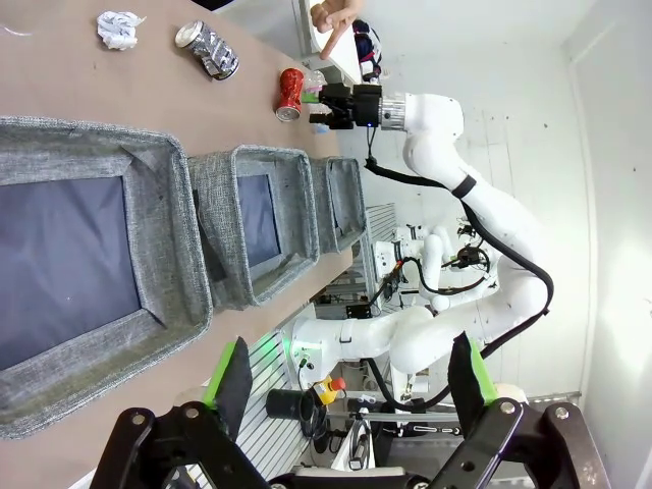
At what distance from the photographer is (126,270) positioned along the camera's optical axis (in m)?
0.37

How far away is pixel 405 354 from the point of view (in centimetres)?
86.7

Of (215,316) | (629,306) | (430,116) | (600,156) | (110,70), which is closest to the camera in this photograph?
(110,70)

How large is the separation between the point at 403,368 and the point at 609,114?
2999 millimetres

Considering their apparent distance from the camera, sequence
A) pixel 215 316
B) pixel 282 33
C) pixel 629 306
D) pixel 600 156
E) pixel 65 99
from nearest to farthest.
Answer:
pixel 65 99 → pixel 215 316 → pixel 282 33 → pixel 629 306 → pixel 600 156

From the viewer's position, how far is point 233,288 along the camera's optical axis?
483 millimetres

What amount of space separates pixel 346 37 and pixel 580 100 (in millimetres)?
2777

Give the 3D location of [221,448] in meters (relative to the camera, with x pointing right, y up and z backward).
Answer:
(-0.028, -0.051, -0.083)

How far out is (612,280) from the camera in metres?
2.73

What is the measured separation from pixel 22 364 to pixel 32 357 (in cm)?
1.3

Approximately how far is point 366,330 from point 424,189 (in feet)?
9.31

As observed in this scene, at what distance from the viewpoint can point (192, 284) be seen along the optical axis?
15.69 inches

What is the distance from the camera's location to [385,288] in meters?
2.25

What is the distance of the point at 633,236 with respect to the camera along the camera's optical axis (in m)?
2.31

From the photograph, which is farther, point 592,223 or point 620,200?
point 592,223

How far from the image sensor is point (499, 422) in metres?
0.09

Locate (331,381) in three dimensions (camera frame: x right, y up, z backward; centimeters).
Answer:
(0.4, -41.0, -110.5)

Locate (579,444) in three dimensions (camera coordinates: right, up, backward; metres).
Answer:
(0.067, -0.052, -0.073)

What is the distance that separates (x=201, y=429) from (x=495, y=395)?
8.8cm

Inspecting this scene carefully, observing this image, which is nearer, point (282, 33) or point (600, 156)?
point (282, 33)

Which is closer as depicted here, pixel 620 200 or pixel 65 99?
pixel 65 99

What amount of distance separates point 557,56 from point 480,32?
0.92 metres

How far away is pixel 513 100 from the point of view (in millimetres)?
3080
